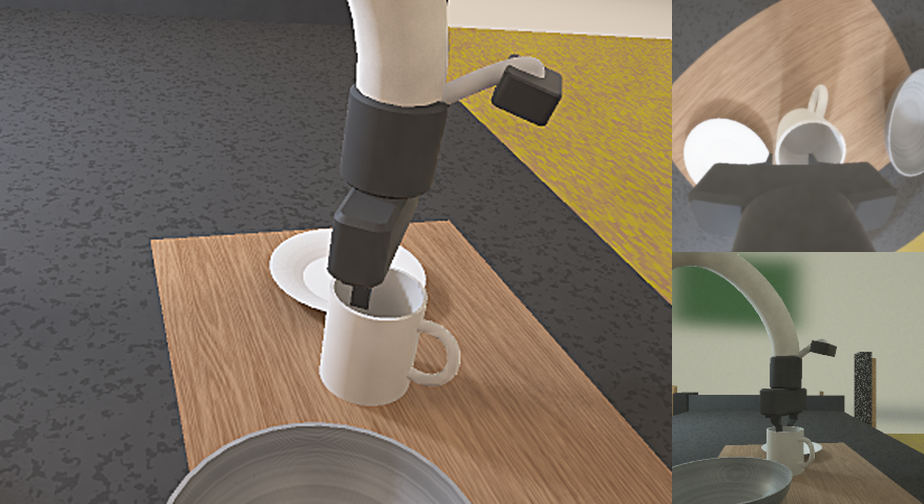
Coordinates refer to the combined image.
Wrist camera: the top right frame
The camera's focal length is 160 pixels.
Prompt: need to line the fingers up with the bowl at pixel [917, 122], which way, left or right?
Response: Should be right.

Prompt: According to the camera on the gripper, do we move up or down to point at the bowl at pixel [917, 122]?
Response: Up from the camera's view.

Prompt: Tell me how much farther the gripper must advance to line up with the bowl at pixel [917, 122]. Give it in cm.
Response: About 6.4 cm along the axis.

